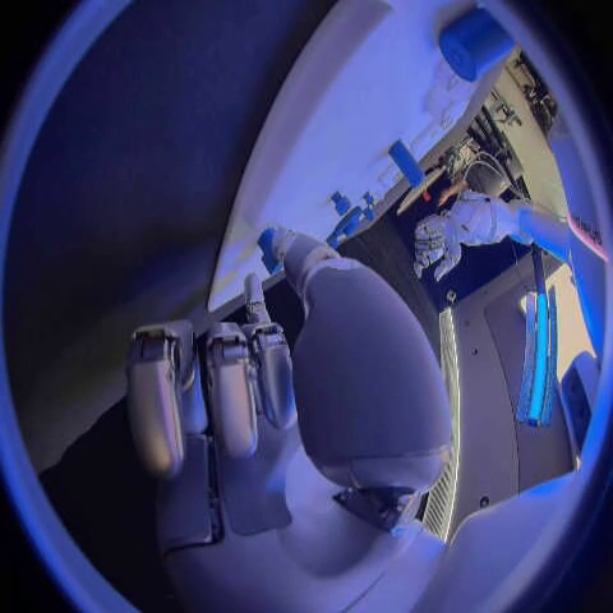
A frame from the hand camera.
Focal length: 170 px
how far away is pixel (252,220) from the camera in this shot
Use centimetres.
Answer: 9.0 centimetres
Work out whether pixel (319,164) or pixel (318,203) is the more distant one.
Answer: pixel (318,203)
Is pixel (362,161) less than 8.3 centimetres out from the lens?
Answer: no
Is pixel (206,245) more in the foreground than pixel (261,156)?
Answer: no
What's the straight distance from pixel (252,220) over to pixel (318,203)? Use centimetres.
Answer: 5.8 centimetres
